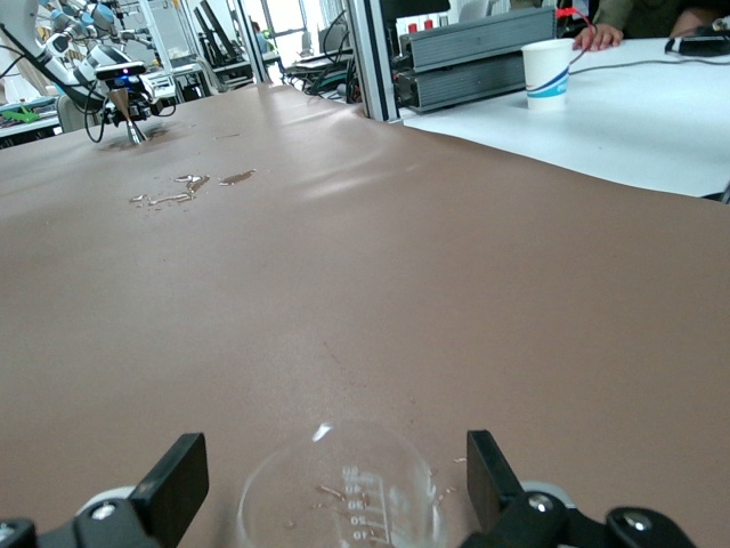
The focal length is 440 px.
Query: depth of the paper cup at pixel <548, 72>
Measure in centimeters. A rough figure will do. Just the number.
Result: 61
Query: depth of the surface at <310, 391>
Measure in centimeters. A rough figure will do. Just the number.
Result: 23
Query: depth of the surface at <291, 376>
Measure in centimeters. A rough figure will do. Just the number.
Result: 24
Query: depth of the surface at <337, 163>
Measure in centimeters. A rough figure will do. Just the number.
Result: 56
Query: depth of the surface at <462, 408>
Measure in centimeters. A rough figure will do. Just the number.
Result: 20
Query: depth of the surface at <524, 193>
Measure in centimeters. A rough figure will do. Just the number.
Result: 38
